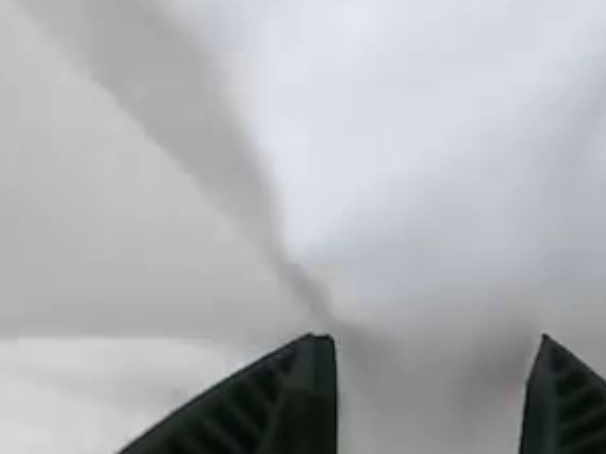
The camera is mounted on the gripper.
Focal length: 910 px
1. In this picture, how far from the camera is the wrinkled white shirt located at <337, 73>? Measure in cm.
It's roughly 12.2 cm from the lens.
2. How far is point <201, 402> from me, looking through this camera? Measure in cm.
I'd say 11.5 cm.
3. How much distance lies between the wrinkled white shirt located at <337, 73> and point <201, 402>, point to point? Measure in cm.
4.6 cm
